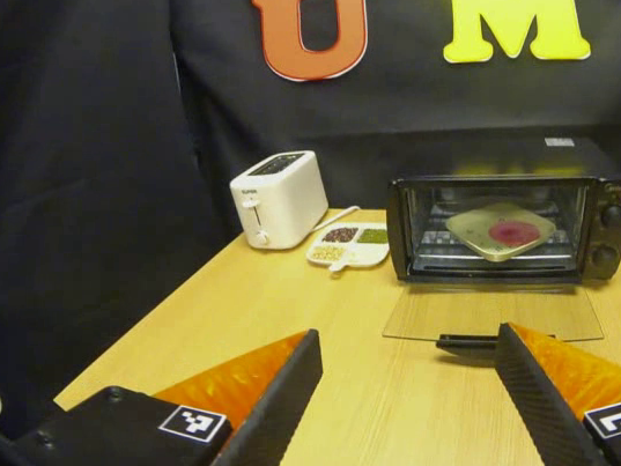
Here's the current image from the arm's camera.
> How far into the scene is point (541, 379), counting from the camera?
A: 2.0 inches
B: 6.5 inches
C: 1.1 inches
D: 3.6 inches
D
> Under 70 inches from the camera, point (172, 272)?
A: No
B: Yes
B
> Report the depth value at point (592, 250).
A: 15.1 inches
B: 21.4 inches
A
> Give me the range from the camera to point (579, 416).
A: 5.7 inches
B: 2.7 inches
B
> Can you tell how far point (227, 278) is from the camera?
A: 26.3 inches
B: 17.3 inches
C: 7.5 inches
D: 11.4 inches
A
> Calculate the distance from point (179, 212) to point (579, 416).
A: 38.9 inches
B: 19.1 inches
A
